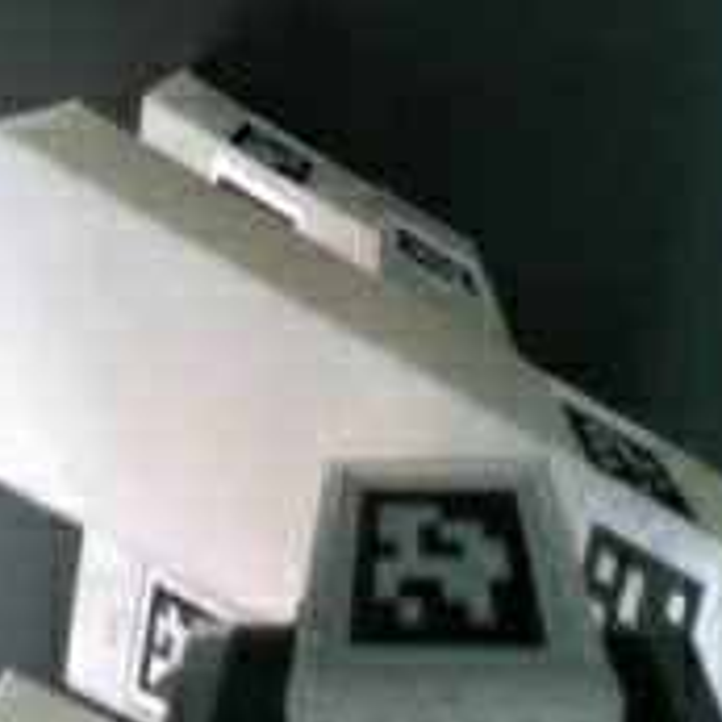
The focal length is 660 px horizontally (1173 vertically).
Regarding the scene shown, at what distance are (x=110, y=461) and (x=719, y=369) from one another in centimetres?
18.1

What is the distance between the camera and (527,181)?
0.20 m

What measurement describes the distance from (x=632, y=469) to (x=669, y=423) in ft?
0.34

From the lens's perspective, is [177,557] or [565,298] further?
[565,298]

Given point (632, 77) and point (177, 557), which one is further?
point (632, 77)

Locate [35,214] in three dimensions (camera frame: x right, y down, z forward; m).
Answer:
(-0.048, -0.012, 0.100)

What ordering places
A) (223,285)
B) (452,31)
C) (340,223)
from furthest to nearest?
(452,31)
(340,223)
(223,285)

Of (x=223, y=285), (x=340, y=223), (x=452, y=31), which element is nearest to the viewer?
(x=223, y=285)

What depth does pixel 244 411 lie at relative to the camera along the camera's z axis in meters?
0.10

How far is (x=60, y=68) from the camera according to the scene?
196 millimetres

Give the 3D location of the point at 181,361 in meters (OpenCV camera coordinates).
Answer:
(-0.028, 0.000, 0.103)

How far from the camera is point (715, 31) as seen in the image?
0.19 metres

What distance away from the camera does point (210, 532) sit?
0.11 m

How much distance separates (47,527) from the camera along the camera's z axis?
21.8cm

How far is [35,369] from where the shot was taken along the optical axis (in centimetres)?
10.3

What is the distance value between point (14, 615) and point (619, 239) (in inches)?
8.08

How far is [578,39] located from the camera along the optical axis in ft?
0.62

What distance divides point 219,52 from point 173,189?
8.9cm

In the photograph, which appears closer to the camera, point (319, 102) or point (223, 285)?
point (223, 285)

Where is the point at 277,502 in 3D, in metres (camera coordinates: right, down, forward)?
(-0.013, 0.013, 0.106)

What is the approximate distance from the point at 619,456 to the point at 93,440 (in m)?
0.09

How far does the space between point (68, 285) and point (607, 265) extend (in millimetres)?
155

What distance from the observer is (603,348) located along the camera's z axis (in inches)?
8.01
